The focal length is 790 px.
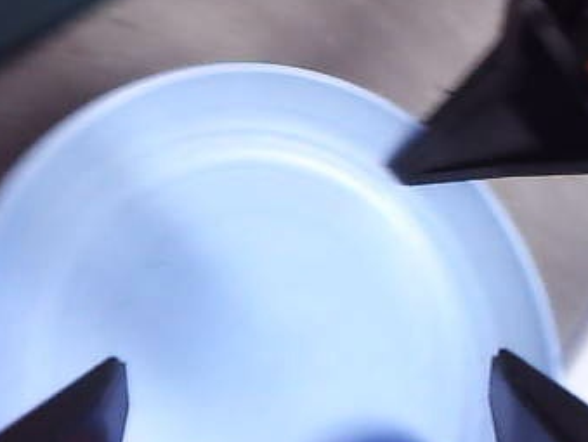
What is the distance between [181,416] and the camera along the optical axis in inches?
10.08

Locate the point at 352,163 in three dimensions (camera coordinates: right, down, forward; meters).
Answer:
(0.021, -0.020, 0.280)

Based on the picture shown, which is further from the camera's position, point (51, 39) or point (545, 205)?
point (545, 205)

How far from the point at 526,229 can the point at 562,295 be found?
0.122ft

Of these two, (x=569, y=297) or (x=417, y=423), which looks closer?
(x=417, y=423)

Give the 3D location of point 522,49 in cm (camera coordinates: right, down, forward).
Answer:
(7.0, -5.3, 23.7)

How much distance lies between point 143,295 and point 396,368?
94 mm

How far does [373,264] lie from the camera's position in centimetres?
28.9

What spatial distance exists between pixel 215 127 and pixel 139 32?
0.125 m

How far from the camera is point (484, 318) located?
286 millimetres

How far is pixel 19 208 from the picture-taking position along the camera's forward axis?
0.745 ft

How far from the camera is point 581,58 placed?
9.08 inches

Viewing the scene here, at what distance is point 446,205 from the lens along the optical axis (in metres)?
0.284

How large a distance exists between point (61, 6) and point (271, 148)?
14.3 cm

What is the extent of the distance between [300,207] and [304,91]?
0.146 ft

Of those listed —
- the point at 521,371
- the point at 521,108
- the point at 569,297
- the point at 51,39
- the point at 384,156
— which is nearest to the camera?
the point at 521,371

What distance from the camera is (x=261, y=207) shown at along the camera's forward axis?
277mm

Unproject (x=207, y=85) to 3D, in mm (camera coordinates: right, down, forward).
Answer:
(-27, -42, 246)

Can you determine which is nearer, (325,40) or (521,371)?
(521,371)

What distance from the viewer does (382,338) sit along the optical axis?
0.287 meters

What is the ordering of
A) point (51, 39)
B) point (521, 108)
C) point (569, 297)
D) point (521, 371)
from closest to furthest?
point (521, 371)
point (521, 108)
point (51, 39)
point (569, 297)

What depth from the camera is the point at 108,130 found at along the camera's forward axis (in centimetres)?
23.8

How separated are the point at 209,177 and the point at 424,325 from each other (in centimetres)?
9.6
